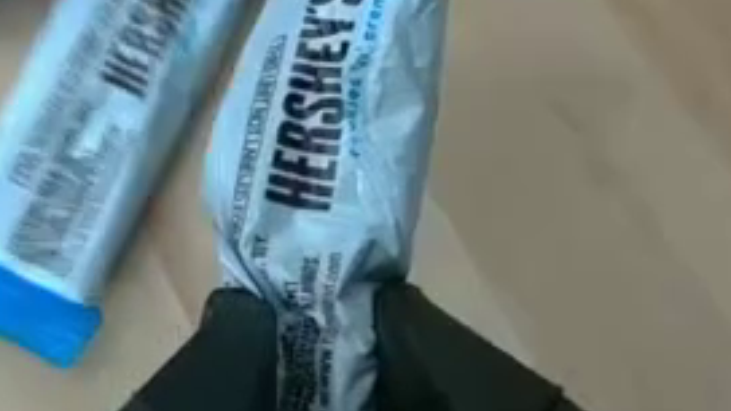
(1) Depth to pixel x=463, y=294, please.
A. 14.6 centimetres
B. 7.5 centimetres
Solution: A
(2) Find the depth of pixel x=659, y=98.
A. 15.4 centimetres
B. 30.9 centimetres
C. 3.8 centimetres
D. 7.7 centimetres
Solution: A
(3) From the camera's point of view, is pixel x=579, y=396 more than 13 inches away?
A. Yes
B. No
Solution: B
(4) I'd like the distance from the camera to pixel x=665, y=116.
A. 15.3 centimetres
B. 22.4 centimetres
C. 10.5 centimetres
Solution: A
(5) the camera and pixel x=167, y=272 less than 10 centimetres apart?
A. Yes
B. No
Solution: B
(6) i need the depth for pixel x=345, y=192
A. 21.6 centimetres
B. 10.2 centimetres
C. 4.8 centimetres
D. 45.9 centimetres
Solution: B
